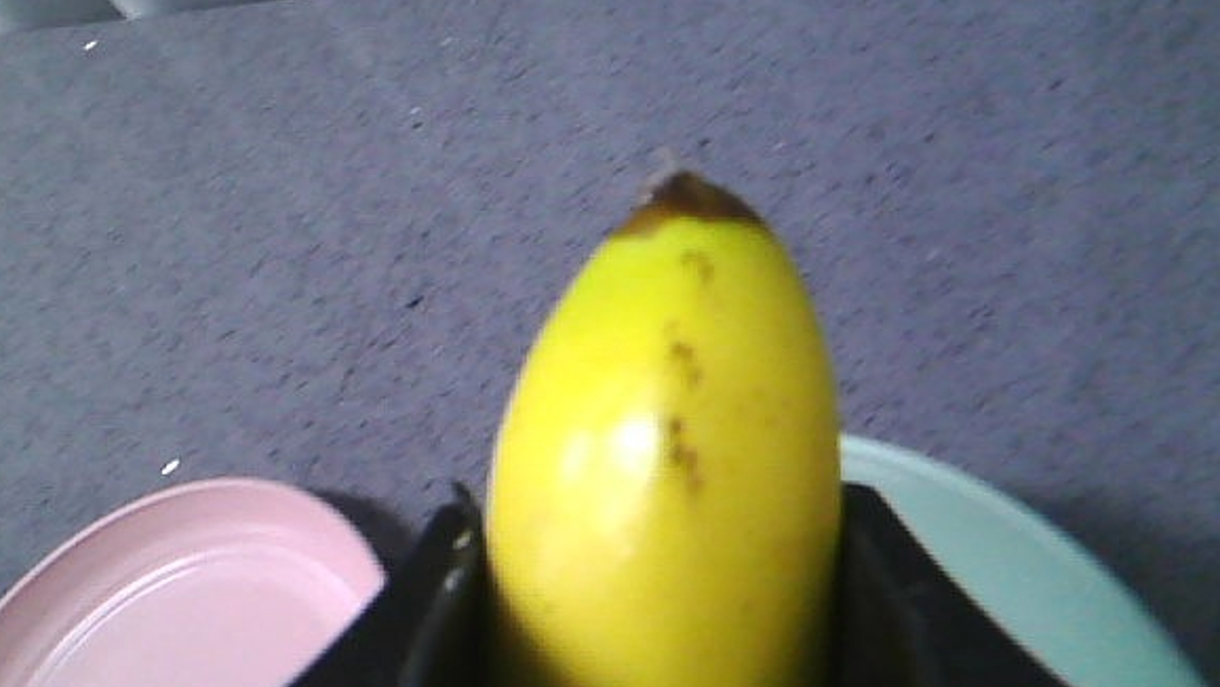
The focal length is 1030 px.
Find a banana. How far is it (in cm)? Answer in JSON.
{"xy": [666, 506], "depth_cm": 8.6}
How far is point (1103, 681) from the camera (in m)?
0.211
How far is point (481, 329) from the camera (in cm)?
42.0
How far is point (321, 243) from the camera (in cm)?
48.3
